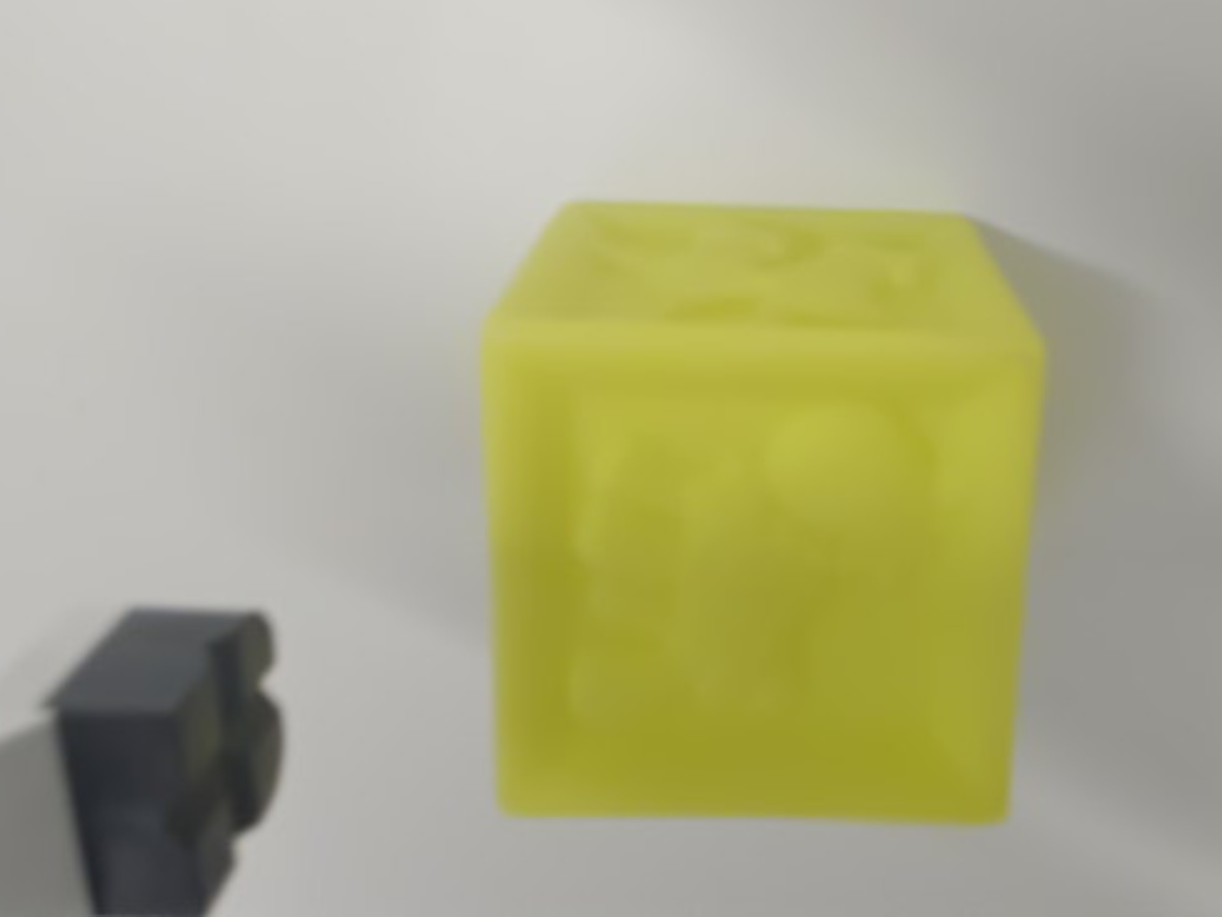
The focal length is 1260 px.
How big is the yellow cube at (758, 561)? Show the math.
True size ≈ 7.1 cm
Endpoints: (754, 812), (765, 210)
Size in pixels = √((765 − 754)² + (812 − 210)²) = 602 px
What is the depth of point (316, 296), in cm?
16.8
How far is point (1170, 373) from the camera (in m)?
0.173
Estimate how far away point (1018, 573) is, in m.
0.126
